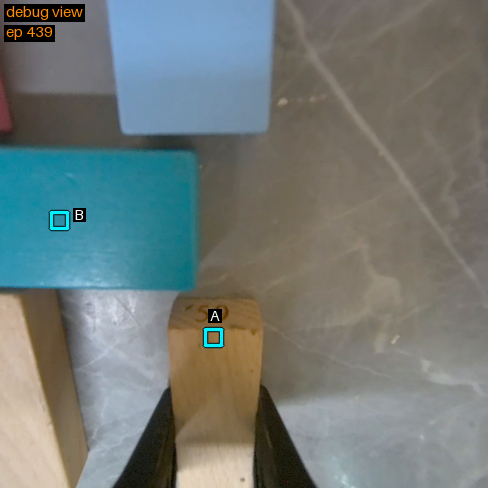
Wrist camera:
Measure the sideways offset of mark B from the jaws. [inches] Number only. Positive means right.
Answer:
-1.3
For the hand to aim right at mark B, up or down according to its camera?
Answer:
up
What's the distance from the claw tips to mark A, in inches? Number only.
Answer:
1.5
